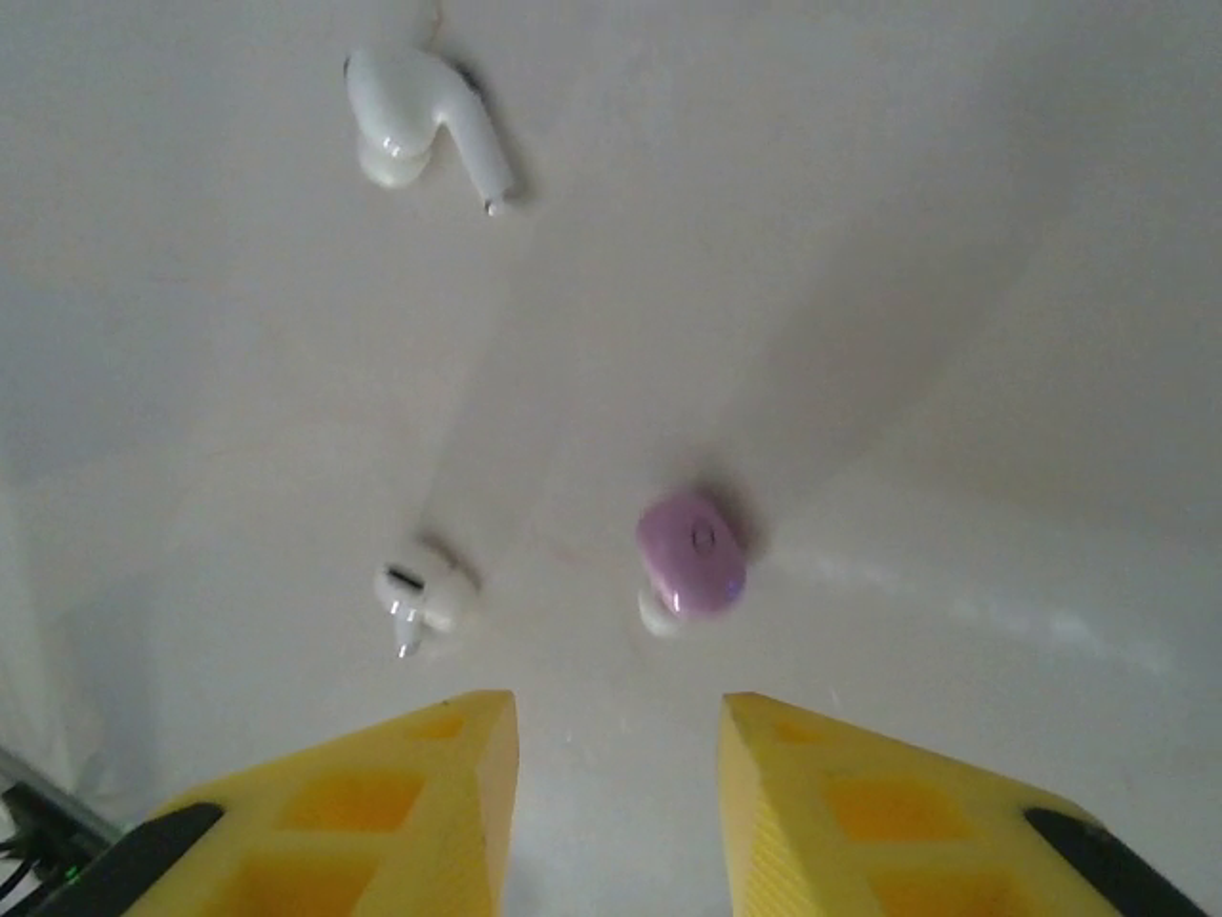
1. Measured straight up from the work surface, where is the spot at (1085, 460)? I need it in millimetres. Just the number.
0
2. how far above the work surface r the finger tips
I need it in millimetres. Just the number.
46
